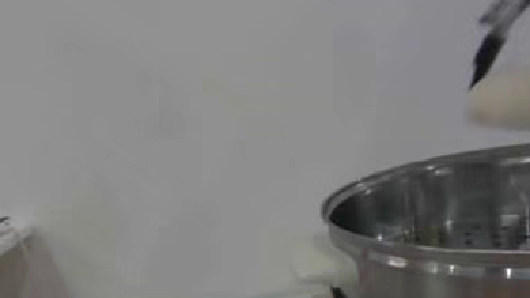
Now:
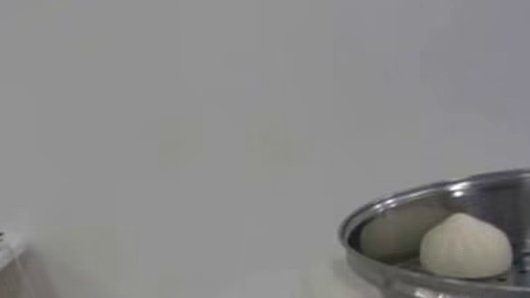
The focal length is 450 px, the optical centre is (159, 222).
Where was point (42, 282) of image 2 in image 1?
[47, 264]
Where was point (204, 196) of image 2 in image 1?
[202, 179]
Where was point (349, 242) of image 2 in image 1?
[331, 219]
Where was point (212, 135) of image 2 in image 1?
[209, 120]
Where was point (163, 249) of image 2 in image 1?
[163, 231]
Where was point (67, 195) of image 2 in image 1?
[70, 180]
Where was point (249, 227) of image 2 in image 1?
[245, 209]
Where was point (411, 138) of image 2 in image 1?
[401, 120]
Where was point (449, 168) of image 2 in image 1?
[439, 149]
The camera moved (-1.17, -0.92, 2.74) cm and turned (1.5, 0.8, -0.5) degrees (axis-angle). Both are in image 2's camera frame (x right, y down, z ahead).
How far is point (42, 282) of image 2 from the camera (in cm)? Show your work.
Match in image 1: (47, 264)
Lens distortion: small
Corrected for the turn = (47, 264) rotated by (-1.5, -0.8, 0.5) degrees = (40, 275)
Shift in y = 275 - 282 = -7 px, too small to triangulate
Depth by eye: about 80.1 cm
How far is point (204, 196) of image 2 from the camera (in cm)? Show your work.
Match in image 1: (202, 179)
Lens distortion: small
Corrected for the turn = (202, 179) rotated by (-1.5, -0.8, 0.5) degrees = (196, 191)
Shift in x = 196 - 204 = -8 px, too small to triangulate
Depth by eye: about 71.9 cm
